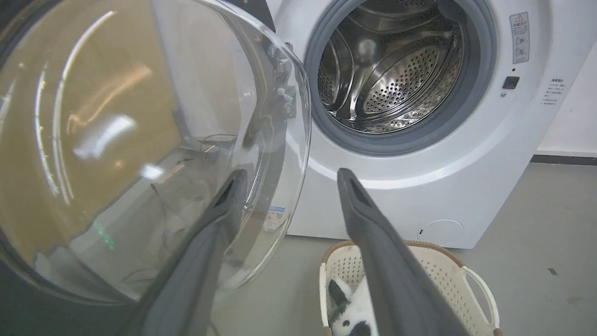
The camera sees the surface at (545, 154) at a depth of 94.2 centimeters.
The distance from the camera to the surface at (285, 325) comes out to 52.1 centimeters.
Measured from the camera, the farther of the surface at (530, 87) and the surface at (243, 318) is the surface at (243, 318).
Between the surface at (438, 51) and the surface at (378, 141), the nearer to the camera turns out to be the surface at (378, 141).
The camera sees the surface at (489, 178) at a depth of 48.7 centimeters.
